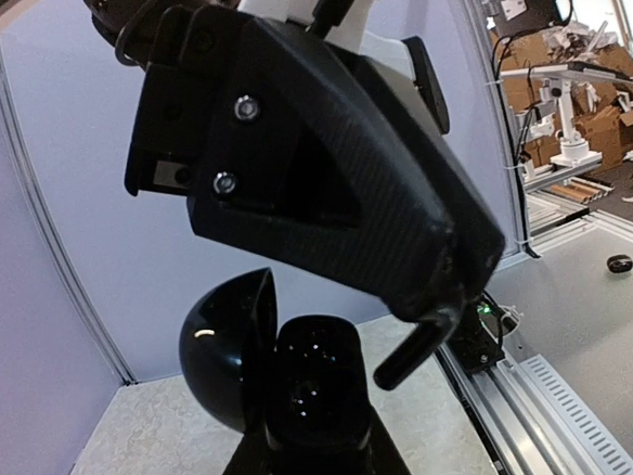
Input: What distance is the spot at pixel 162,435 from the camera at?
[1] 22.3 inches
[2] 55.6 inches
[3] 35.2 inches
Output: 1
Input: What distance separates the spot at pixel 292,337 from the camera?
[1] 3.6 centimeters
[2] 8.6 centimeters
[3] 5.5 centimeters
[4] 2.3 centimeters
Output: 2
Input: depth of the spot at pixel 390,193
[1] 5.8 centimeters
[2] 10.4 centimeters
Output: 1
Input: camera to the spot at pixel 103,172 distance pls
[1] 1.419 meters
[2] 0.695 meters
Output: 2
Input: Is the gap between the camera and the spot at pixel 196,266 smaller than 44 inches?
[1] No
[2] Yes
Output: 2
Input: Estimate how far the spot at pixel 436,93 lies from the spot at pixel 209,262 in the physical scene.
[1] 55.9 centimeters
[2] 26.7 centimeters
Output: 1
